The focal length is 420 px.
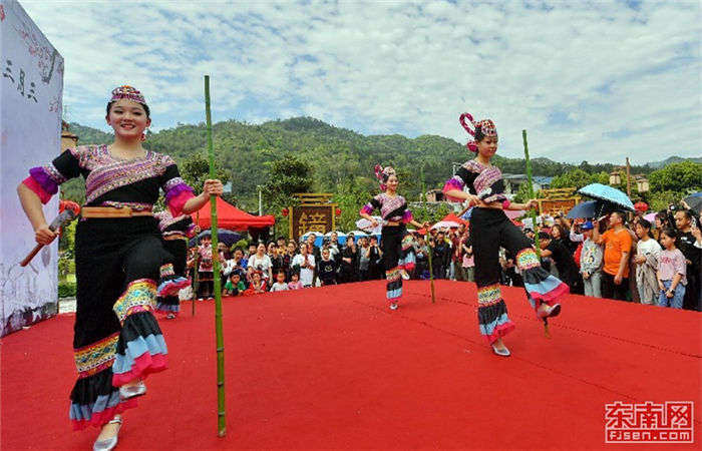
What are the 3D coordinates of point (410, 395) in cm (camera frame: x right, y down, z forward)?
(35, 99, 246)

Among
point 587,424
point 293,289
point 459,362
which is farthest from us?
point 293,289

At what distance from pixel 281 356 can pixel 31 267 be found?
12.7 ft

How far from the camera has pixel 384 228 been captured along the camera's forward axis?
562 centimetres

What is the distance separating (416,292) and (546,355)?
12.5 feet

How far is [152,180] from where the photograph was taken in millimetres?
2309

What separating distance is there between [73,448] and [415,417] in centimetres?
169

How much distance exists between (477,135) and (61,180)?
2.97 metres

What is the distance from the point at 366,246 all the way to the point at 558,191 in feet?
33.5

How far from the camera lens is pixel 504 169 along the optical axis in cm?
6419

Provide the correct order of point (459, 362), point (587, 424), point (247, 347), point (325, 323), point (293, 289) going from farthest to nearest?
point (293, 289) → point (325, 323) → point (247, 347) → point (459, 362) → point (587, 424)

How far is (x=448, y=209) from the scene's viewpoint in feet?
119

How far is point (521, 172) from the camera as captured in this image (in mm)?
63000

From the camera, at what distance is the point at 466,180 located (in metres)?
3.56

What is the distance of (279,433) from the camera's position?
2.05 metres

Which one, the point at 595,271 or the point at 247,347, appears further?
the point at 595,271

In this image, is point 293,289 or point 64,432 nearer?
point 64,432

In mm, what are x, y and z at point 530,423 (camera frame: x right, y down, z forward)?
(870, 963, 2051)

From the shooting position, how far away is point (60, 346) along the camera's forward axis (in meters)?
4.17

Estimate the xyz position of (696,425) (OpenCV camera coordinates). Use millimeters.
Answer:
(1641, 950, 2004)

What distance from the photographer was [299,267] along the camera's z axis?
9.27 metres

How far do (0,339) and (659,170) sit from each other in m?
45.5

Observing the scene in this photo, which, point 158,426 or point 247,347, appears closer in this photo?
point 158,426
